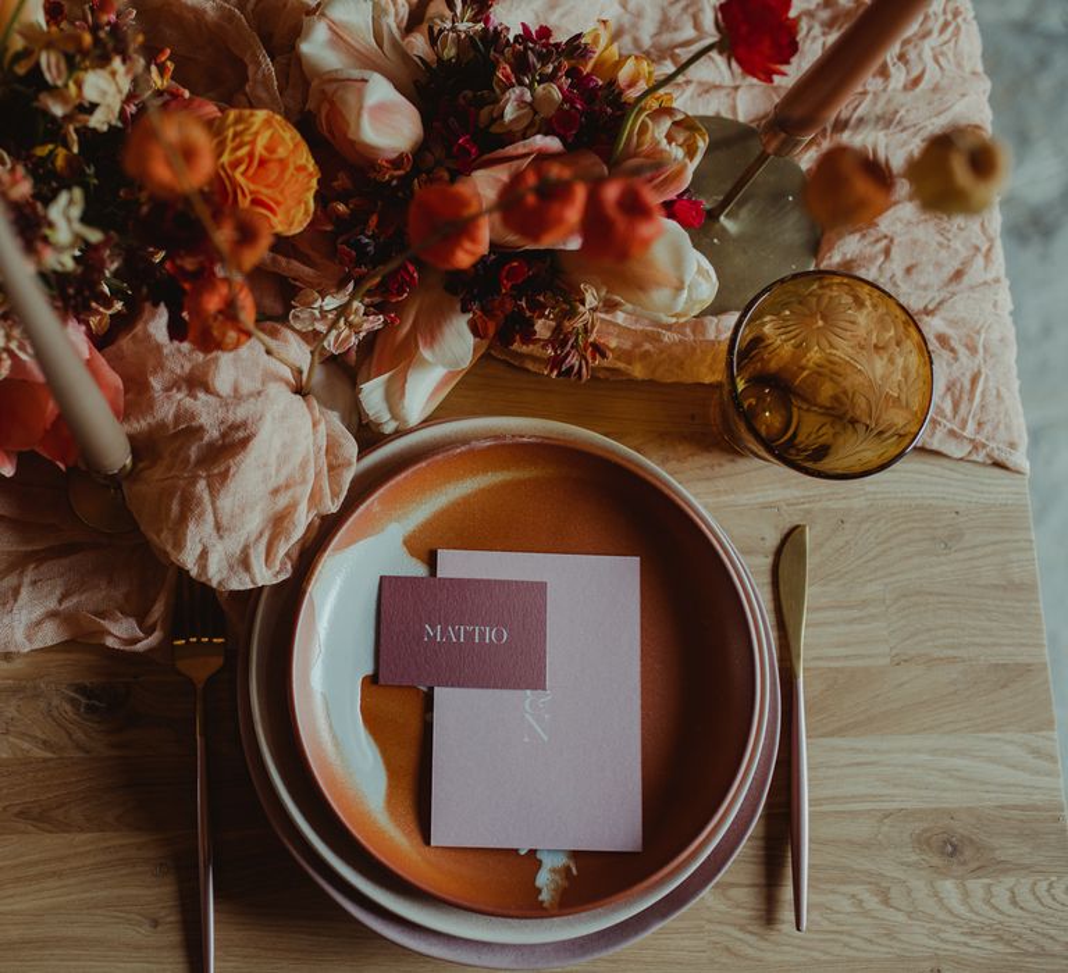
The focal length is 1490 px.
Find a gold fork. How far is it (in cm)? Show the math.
Pixel: (200, 669)
Edge pixels: (184, 571), (209, 972)
Size in the image = sqrt((209 - 184)^2 + (972 - 571)^2) = 402 px
Actual size: about 20.4 cm
Depth = focal length * actual size / size in the image = 1490 * 20.4 / 402 = 75.6 cm
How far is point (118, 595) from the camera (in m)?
0.762
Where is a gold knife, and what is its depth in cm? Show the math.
Pixel: (798, 749)
Edge pixels: (796, 527), (801, 930)
Size in the image = sqrt((801 - 796)^2 + (930 - 527)^2) = 403 px
Actual size: about 21.9 cm
Depth = focal length * actual size / size in the image = 1490 * 21.9 / 403 = 81.0 cm
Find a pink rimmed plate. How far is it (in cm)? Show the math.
Pixel: (377, 881)
Edge pixels: (252, 627), (661, 923)
Size in the image = sqrt((661 - 252)^2 + (923 - 627)^2) = 505 px
Actual size: about 24.9 cm
Depth = focal length * actual size / size in the image = 1490 * 24.9 / 505 = 73.5 cm
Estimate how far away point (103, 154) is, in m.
0.653
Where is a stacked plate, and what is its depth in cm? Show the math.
Pixel: (381, 731)
Edge pixels: (381, 931), (640, 456)
Size in the image = sqrt((640 - 381)^2 + (931 - 456)^2) = 541 px
Actual size: about 27.6 cm
Depth = focal length * actual size / size in the image = 1490 * 27.6 / 541 = 76.0 cm
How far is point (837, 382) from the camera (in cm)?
81.6
